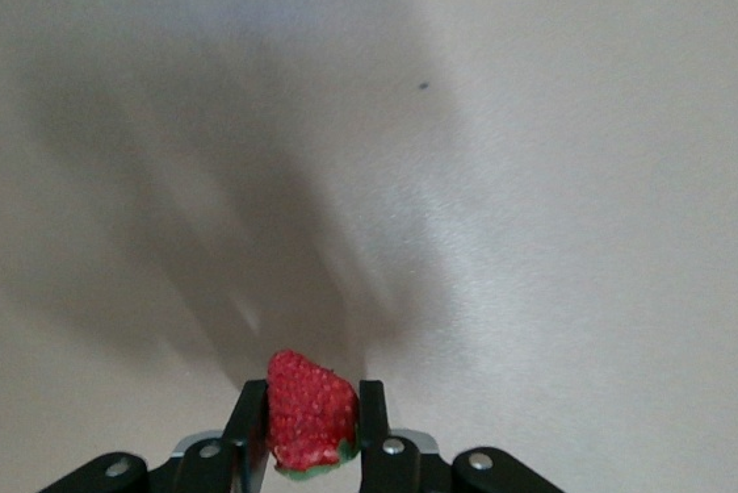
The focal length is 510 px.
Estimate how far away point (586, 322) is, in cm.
16.8
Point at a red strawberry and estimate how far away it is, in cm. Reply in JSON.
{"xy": [311, 401], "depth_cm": 13.7}
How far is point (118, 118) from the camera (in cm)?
15.6
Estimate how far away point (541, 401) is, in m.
0.17
